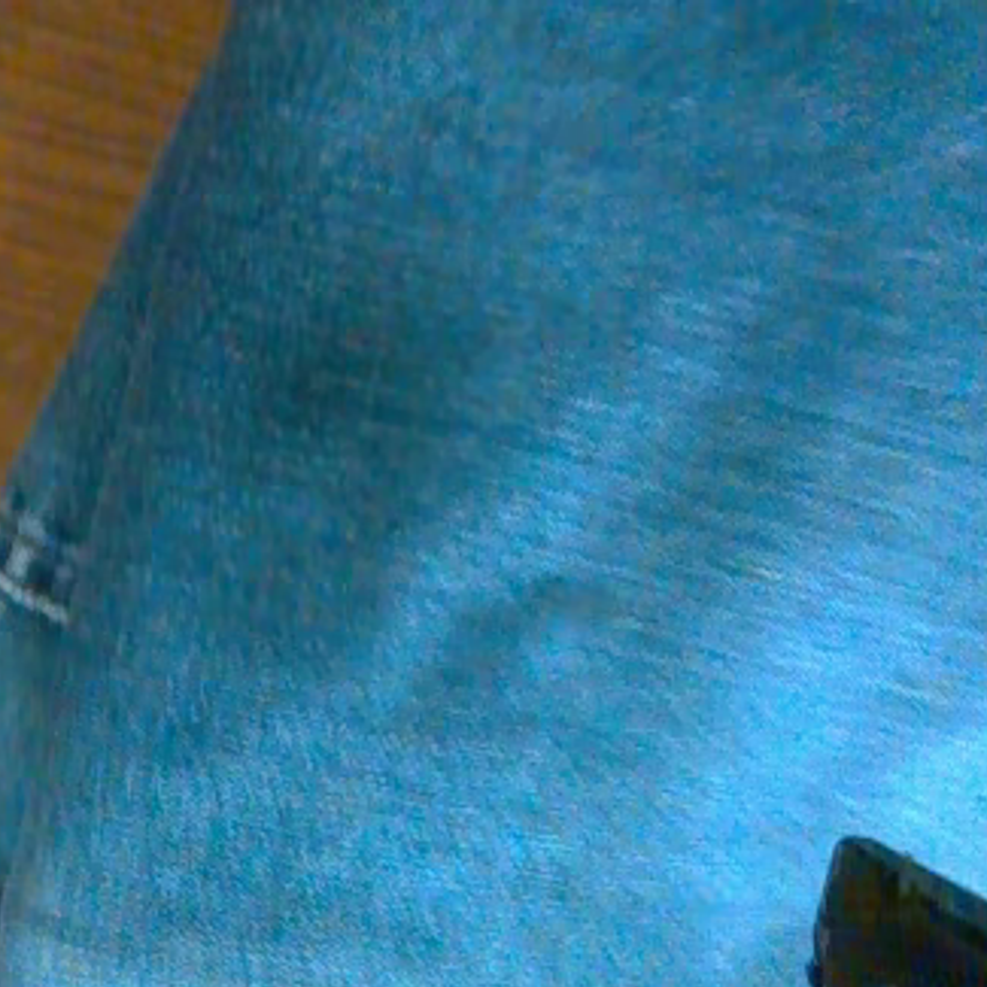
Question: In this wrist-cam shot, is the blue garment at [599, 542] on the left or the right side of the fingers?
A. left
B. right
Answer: B

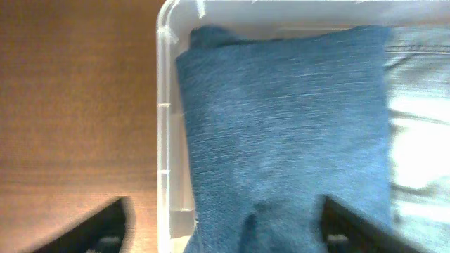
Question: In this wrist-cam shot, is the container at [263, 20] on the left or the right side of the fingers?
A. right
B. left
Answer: A

